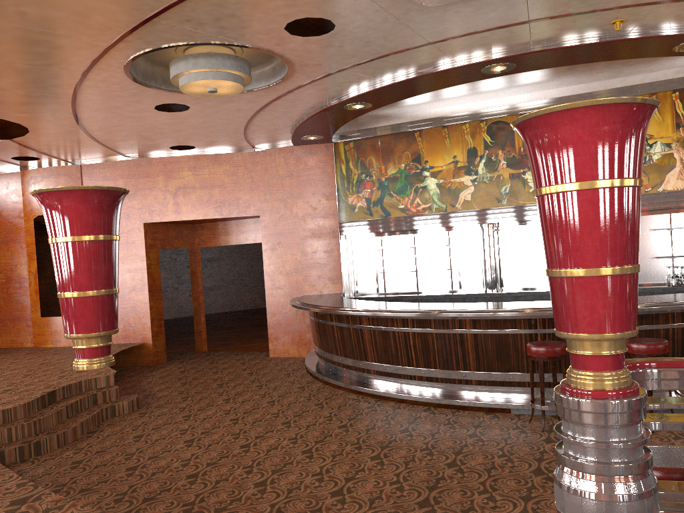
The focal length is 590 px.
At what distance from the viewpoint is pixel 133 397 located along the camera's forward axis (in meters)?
7.12

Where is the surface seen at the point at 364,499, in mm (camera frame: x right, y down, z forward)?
(153, 1606, 4054)

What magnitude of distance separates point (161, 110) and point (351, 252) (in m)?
3.75

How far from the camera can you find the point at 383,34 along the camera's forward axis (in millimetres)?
5253

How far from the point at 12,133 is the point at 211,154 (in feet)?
9.93

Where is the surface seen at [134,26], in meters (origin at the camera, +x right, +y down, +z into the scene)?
(-1.65, -1.89, 4.70)

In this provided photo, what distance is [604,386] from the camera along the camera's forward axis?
1.59 metres

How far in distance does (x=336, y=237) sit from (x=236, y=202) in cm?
187

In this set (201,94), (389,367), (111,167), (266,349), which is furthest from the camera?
(266,349)

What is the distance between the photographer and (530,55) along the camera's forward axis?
5.93 metres

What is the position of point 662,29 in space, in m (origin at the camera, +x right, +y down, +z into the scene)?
(3.04, -2.23, 5.62)

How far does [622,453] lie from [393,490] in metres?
2.84

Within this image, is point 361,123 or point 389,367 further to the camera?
point 361,123

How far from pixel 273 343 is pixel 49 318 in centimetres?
402

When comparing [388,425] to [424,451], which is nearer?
[424,451]

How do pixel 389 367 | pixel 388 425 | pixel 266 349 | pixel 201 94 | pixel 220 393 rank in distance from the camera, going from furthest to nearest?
1. pixel 266 349
2. pixel 220 393
3. pixel 389 367
4. pixel 201 94
5. pixel 388 425

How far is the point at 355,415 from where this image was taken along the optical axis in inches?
244

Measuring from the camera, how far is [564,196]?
5.16ft

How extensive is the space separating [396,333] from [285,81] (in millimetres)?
3040

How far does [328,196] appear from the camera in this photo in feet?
32.3

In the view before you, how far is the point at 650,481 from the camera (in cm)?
158

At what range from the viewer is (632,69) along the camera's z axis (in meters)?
7.64

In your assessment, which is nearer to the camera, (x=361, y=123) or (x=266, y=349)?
(x=361, y=123)
